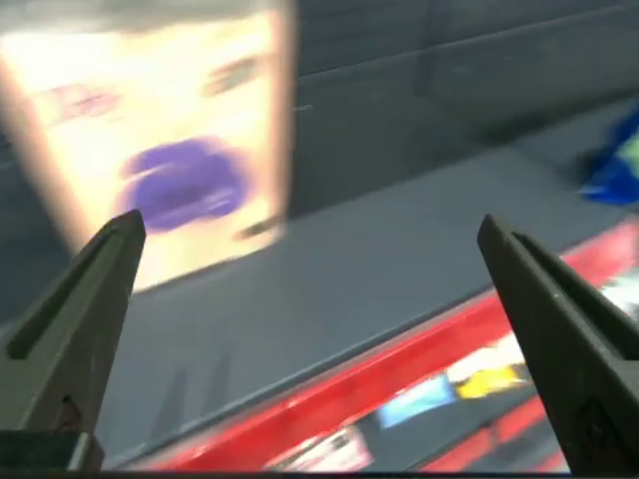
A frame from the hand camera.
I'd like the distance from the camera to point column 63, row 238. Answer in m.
Approximately 0.365 metres
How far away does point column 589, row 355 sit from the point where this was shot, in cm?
Approximately 8.5 centimetres
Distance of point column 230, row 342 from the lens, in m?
Approximately 0.297 metres
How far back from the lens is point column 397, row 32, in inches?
Approximately 21.1 inches
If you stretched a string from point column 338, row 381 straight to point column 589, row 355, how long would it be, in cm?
Approximately 22.1 centimetres
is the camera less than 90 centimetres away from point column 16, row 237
Yes
